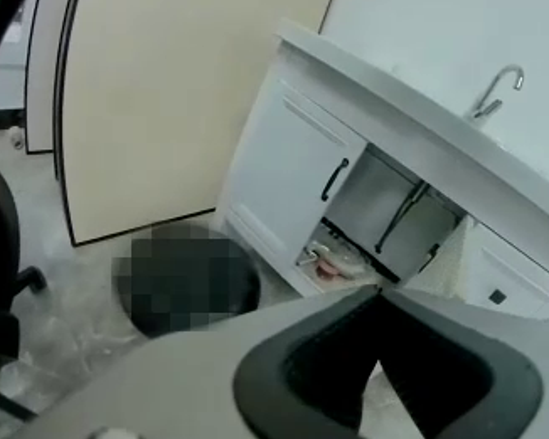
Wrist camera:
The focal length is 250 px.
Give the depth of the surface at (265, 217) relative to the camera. Depth: 78.0cm.
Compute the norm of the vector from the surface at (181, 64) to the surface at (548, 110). Around 119.4cm, point to point.
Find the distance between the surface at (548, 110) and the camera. Looks like 43.7cm.
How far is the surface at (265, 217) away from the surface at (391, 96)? It's about 50.3cm.
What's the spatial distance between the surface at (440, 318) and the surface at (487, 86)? Best guess: 92.6cm.
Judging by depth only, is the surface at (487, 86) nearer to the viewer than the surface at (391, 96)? Nope
